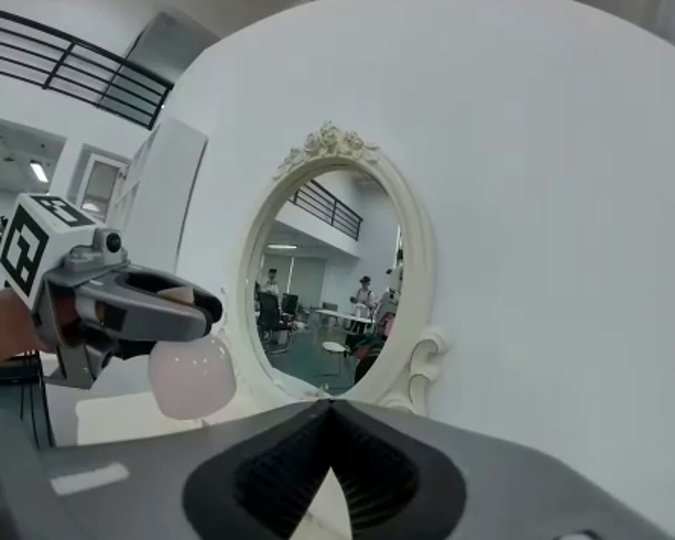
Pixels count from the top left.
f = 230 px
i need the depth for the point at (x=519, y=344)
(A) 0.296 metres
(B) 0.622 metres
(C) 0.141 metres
(A) 0.296 metres
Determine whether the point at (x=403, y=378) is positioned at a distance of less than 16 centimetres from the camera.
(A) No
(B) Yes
(A) No
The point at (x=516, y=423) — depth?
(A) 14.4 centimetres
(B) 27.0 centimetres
(B) 27.0 centimetres
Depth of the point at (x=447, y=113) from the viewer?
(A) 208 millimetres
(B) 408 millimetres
(B) 408 millimetres
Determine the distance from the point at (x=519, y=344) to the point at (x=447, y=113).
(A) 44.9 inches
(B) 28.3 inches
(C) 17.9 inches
(C) 17.9 inches
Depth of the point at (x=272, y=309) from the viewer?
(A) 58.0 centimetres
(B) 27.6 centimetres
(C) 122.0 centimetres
(A) 58.0 centimetres
